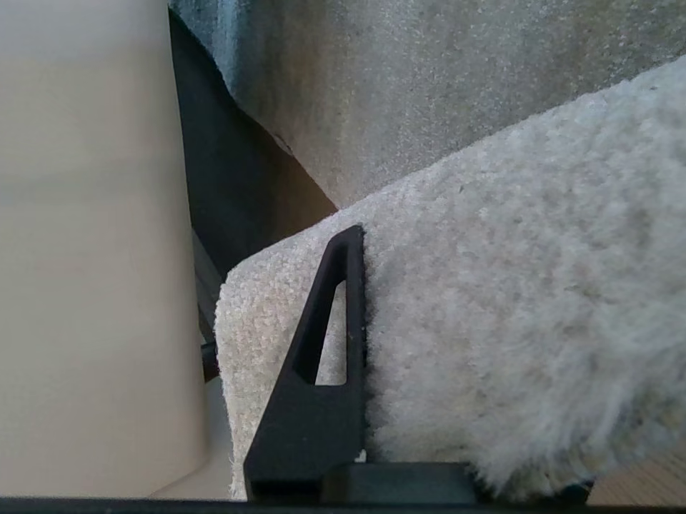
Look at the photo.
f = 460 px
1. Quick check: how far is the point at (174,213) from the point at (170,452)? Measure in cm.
I get 34.0 centimetres.
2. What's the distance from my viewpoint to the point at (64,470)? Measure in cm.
That's 41.2 centimetres.
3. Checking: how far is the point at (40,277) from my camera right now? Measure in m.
Depth: 0.267 metres.
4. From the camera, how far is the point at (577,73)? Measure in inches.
7.8 inches or so.
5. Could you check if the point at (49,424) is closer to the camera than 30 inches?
Yep
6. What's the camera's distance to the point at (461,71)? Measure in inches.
It's 9.7 inches away.
